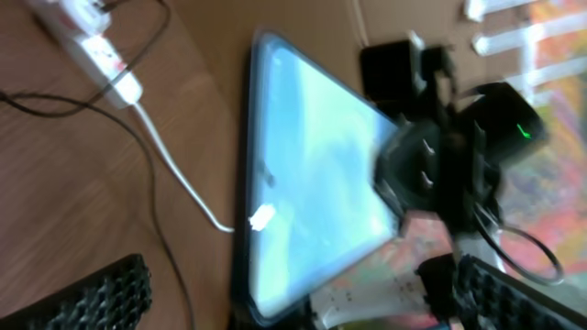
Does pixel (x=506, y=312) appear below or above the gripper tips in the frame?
Pixel (x=506, y=312) appears below the gripper tips in the frame.
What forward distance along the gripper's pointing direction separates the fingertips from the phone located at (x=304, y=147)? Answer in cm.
Looks like 1.3 centimeters.
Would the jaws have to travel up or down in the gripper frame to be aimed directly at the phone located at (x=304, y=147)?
Move the gripper up.
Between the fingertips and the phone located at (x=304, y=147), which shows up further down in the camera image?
The fingertips are further down in the camera image.
